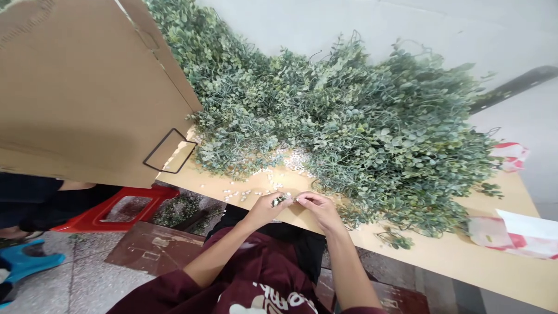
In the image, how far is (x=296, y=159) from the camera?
0.49 metres

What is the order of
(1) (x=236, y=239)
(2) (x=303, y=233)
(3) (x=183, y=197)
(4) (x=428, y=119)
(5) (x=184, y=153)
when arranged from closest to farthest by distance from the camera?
(1) (x=236, y=239)
(4) (x=428, y=119)
(5) (x=184, y=153)
(2) (x=303, y=233)
(3) (x=183, y=197)

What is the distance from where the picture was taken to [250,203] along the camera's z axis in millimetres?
392

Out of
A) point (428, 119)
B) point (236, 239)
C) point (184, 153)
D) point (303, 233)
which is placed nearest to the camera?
point (236, 239)

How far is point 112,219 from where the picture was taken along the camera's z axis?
96.5 centimetres

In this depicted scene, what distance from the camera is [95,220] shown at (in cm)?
62.6

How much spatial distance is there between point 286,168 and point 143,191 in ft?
2.78

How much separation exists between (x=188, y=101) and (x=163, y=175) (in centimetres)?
29.6

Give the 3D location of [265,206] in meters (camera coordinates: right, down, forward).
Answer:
(-0.034, 0.153, 0.335)

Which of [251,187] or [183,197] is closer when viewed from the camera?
[251,187]

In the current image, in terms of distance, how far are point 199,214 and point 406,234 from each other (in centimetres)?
109.8

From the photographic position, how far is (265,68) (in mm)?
492

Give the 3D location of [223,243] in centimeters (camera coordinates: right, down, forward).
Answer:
(-12.1, 25.0, 30.3)

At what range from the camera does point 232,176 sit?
0.42 metres

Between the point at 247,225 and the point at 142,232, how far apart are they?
49.7 cm

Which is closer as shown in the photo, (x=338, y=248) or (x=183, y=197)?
(x=338, y=248)

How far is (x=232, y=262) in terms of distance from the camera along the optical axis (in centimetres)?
36.6

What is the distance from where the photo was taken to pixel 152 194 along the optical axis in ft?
2.70

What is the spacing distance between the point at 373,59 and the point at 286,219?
661 mm

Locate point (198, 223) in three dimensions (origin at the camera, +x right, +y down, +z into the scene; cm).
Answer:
(-55.8, 61.0, 95.1)

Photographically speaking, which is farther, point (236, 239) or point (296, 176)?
point (296, 176)

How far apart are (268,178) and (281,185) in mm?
46

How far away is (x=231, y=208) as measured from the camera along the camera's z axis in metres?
0.54
